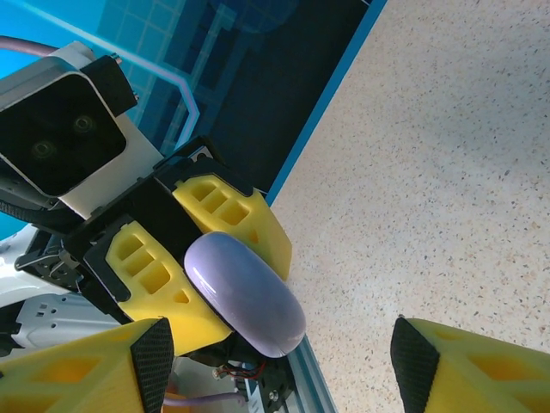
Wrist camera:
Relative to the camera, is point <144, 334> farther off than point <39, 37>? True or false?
false
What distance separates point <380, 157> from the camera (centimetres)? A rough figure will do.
Close to 45 cm.
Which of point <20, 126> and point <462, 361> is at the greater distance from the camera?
Point <20, 126> is deeper.
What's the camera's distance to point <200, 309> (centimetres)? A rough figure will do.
Looks like 11 cm.
